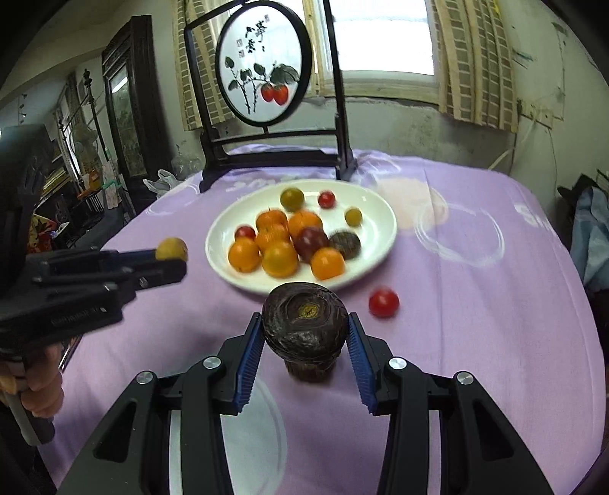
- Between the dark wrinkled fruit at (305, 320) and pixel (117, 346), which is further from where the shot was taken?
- Pixel (117, 346)
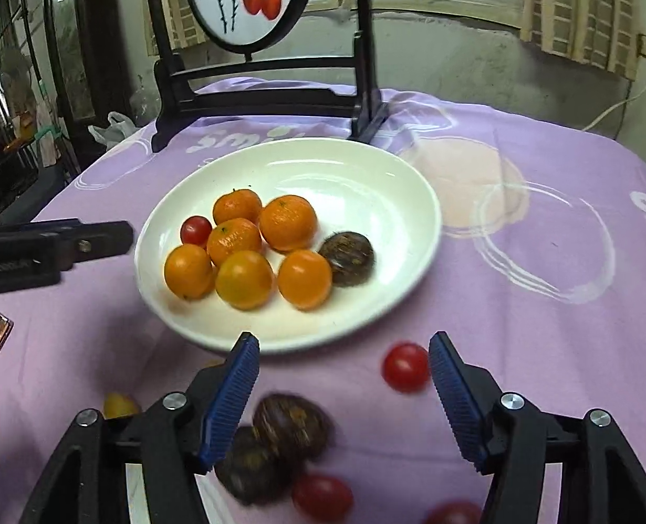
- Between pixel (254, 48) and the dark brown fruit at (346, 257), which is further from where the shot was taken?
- Pixel (254, 48)
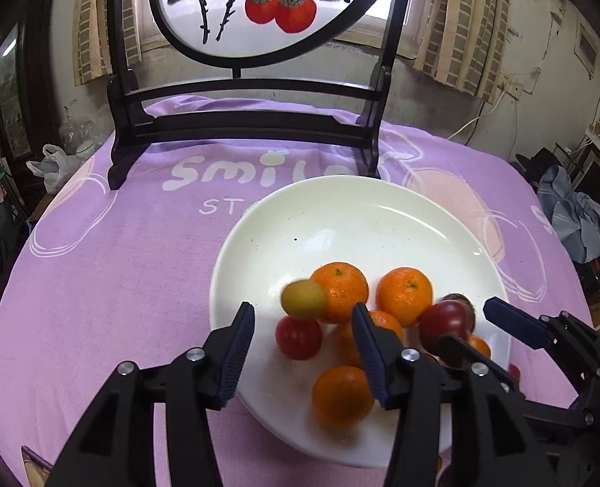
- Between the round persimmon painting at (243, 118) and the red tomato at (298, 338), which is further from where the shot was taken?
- The round persimmon painting
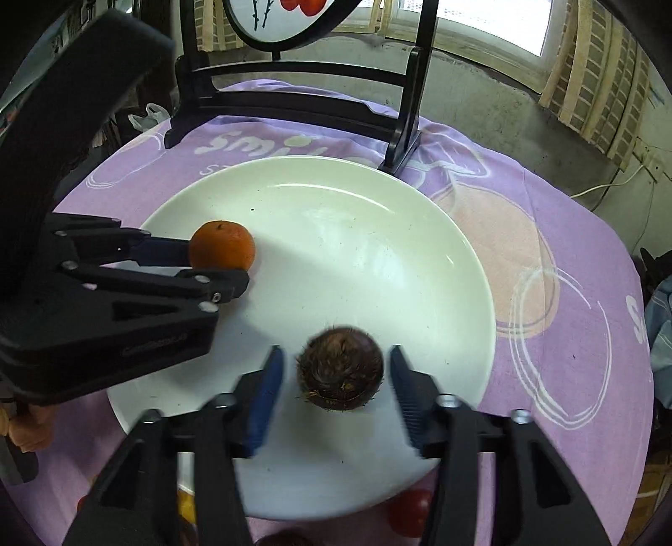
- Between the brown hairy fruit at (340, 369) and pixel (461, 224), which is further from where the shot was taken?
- Pixel (461, 224)
